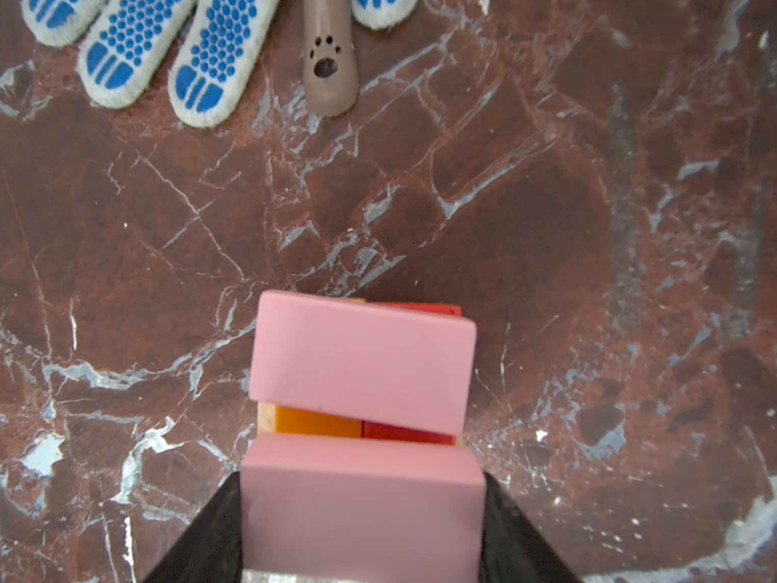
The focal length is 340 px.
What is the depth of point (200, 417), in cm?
14.4
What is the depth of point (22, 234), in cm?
14.8
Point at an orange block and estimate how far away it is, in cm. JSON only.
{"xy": [277, 419], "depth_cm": 10.6}
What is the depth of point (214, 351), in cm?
14.3
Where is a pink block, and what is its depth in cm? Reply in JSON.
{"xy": [362, 510], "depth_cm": 8.4}
